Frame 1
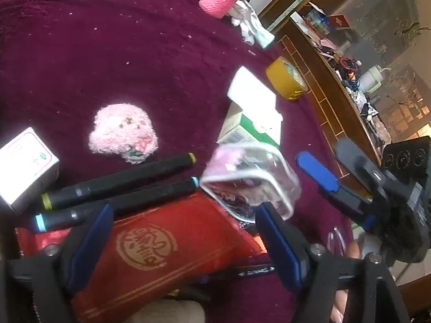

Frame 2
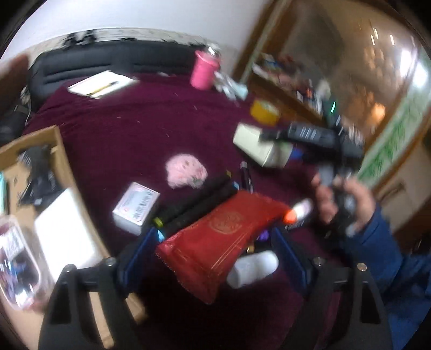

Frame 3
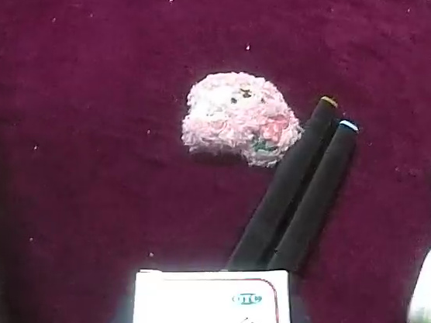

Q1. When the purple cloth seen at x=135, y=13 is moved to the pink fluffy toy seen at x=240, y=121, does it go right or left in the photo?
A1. right

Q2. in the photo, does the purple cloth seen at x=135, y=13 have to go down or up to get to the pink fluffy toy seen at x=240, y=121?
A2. down

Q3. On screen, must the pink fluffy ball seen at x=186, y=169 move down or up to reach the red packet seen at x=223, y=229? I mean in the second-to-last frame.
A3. down

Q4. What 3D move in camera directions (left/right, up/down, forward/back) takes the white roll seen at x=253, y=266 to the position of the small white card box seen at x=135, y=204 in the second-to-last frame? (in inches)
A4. left by 5.0 inches, up by 2.8 inches and back by 0.3 inches

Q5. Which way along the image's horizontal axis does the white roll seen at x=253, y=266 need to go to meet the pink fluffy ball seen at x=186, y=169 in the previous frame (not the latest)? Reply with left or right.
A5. left

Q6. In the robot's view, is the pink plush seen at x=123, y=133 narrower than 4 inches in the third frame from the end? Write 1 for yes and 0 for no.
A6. 1

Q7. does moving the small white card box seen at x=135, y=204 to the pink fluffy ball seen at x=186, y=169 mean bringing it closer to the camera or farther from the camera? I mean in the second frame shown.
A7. farther

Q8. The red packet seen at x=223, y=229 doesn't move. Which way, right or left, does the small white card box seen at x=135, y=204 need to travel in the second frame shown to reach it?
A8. right

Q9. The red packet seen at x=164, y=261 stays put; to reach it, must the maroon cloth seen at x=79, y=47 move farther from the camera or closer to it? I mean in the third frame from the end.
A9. closer

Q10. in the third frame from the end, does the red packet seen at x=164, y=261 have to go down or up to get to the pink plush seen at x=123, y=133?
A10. up

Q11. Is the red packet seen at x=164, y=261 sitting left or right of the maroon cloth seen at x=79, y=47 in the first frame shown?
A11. right

